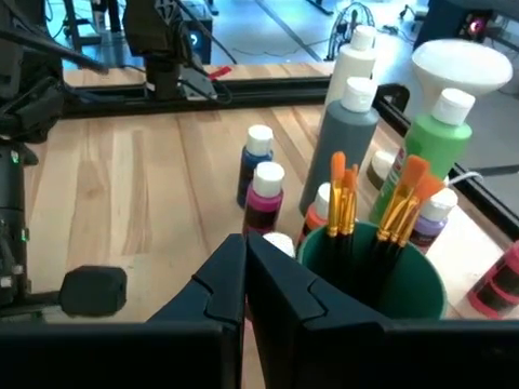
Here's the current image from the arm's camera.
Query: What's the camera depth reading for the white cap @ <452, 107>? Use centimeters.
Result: around 30.4 cm
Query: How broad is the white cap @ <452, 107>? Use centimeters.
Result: around 2.7 cm
